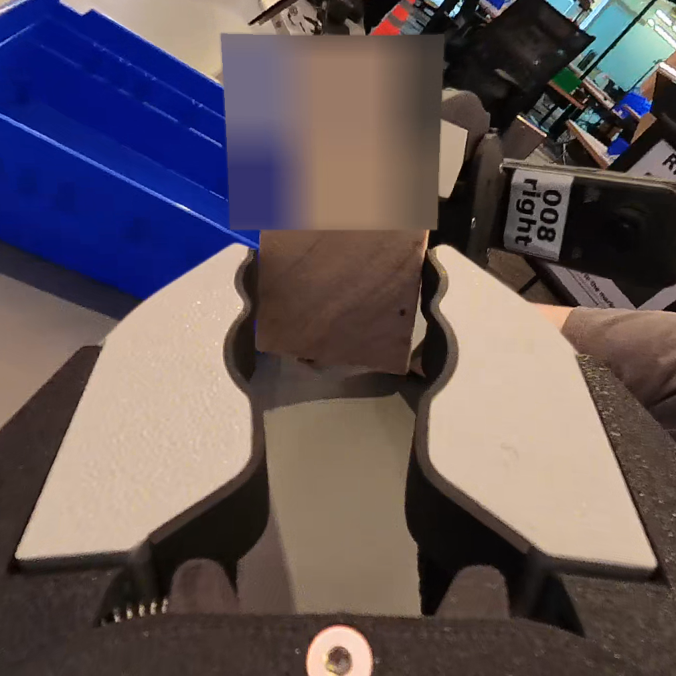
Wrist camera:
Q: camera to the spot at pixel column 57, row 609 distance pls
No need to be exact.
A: roughly 6 centimeters
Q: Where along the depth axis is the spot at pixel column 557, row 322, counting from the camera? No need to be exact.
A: roughly 47 centimeters
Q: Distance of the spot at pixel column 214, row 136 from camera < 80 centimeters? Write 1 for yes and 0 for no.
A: 1
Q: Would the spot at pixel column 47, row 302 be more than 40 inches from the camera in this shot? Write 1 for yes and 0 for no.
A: 0
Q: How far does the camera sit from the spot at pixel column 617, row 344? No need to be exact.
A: roughly 43 centimeters
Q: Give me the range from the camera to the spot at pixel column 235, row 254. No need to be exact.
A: roughly 12 centimeters
